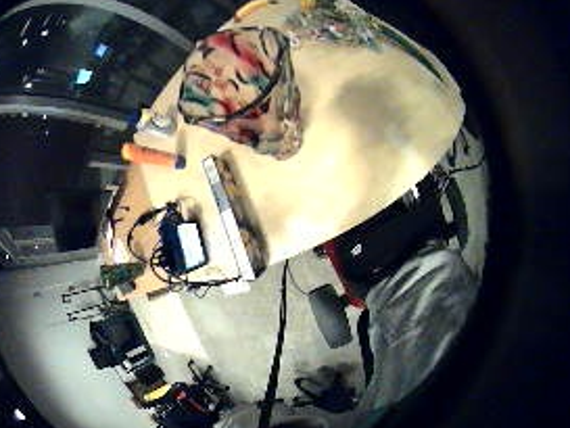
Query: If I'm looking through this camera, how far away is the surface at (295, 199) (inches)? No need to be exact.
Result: 14
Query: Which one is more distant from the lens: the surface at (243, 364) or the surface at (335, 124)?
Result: surface at (243, 364)
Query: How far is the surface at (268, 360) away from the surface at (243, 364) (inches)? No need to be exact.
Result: 13
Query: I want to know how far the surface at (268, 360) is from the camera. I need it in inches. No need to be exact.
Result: 49
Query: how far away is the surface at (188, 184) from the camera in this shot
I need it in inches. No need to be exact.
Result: 15
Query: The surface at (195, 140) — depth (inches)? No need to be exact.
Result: 15
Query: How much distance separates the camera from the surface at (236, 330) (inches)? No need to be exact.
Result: 51
